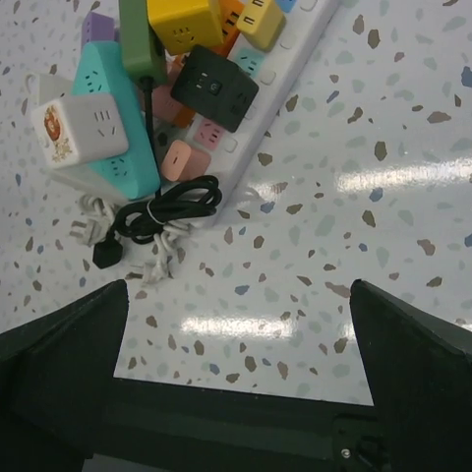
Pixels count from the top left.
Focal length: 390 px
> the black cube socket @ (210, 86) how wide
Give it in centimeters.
7.9
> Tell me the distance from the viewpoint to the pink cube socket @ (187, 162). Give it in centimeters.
41.1
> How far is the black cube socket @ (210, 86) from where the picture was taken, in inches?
14.9
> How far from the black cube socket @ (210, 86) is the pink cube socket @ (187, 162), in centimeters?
8.1
